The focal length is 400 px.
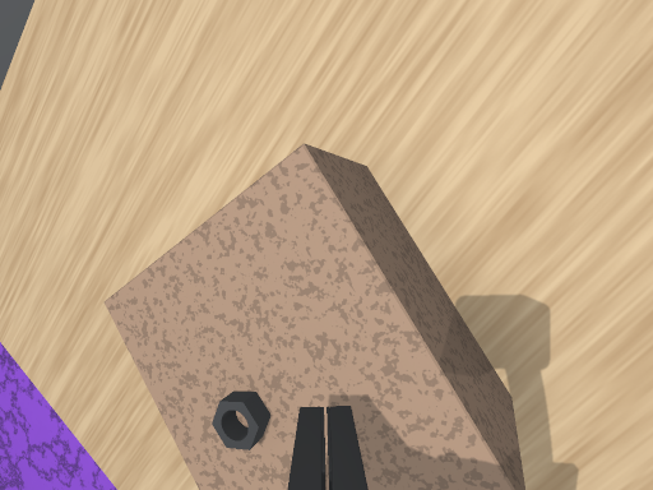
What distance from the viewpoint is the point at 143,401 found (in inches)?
12.31

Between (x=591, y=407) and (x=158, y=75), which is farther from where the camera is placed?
(x=158, y=75)

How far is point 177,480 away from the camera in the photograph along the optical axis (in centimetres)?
30.7

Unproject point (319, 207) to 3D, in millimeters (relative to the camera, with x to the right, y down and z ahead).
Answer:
(-3, -14, 149)

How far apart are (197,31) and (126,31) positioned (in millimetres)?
62

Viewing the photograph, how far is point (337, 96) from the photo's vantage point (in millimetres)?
236

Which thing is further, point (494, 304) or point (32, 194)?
point (32, 194)

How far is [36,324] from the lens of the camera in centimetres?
35.1

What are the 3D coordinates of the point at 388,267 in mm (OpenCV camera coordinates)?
(24, 9, 154)

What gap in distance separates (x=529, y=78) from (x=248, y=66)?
163 mm

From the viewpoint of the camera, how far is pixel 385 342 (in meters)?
0.14

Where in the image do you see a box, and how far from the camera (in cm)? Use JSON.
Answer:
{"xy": [316, 334], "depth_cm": 15.4}

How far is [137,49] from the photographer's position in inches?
11.25

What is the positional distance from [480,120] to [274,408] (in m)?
0.17

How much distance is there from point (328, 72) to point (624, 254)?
18.2 centimetres

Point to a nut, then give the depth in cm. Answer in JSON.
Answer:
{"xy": [232, 424], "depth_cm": 16.7}

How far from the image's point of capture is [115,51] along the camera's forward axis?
0.29 metres

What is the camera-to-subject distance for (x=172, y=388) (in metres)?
0.18
